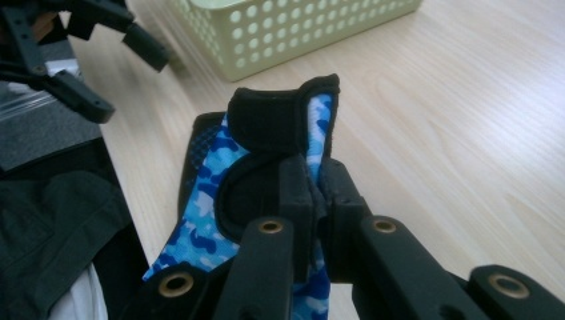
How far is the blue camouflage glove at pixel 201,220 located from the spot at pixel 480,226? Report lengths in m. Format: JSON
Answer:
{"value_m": 0.200}
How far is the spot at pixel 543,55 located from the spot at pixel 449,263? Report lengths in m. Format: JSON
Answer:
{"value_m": 0.281}
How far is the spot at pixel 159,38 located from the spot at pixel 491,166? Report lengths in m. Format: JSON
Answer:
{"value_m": 0.356}
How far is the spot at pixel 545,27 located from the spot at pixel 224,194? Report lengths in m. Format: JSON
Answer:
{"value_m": 0.441}
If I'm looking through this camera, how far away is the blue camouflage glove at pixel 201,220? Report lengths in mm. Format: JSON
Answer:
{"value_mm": 129}
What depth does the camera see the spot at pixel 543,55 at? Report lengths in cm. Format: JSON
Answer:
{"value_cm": 31.7}
